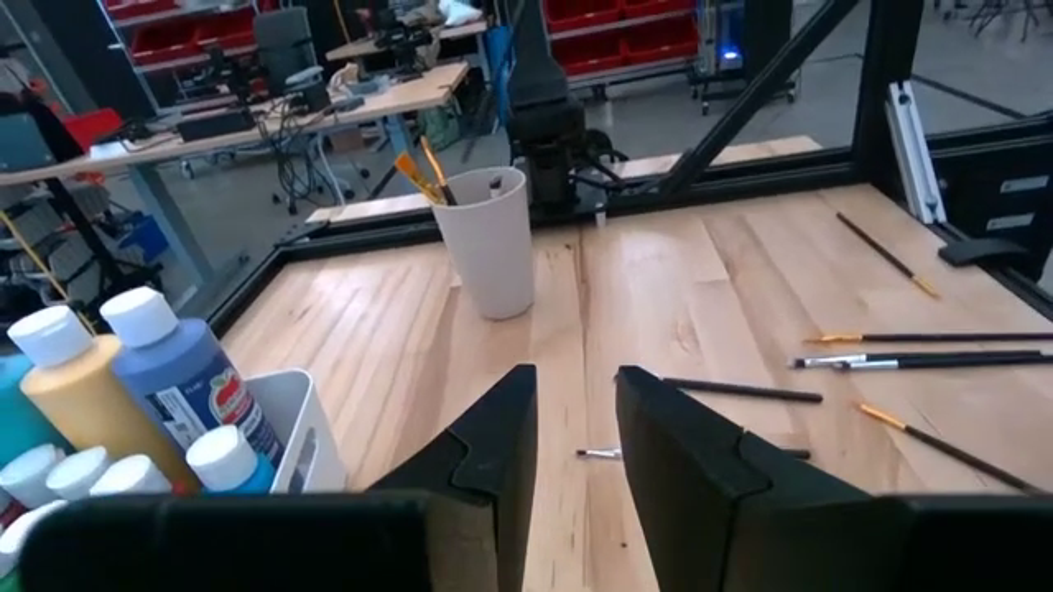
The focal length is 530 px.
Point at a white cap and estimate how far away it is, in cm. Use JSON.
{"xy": [140, 318], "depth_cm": 27.0}
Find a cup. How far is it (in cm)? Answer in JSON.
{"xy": [484, 224], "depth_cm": 43.3}
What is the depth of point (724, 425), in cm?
7.6
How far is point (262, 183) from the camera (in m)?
4.002
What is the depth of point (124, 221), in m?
2.942
